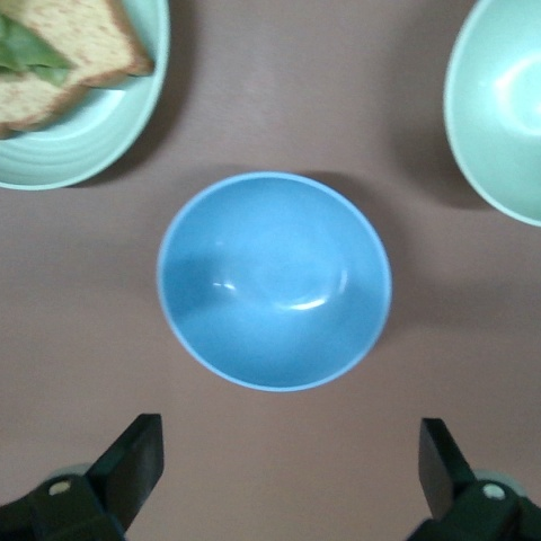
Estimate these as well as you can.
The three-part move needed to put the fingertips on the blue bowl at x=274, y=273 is twenty-one millimetres left, fifty-one millimetres up and one hundred forty-five millimetres forward.
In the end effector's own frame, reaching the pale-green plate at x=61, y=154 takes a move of one hundred fifty-eight millimetres left, one hundred thirty millimetres up and one hundred thirty-one millimetres forward.
